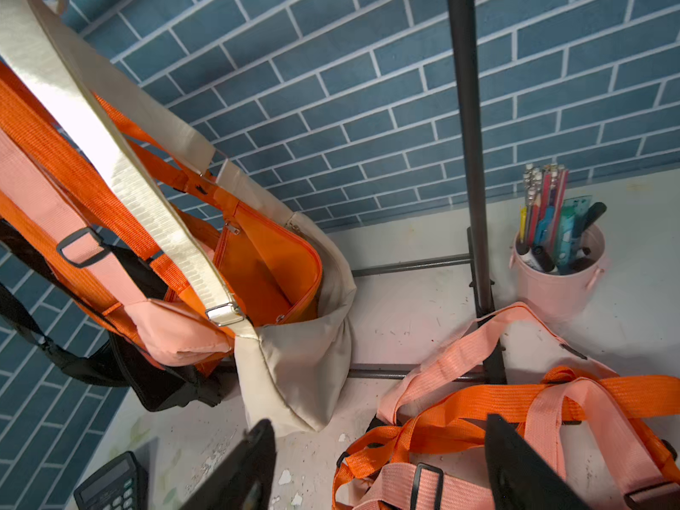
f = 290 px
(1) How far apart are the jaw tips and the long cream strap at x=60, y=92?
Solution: 27.4 cm
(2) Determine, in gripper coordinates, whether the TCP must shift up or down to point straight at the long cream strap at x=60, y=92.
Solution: up
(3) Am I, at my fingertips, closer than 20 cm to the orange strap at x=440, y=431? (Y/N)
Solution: N
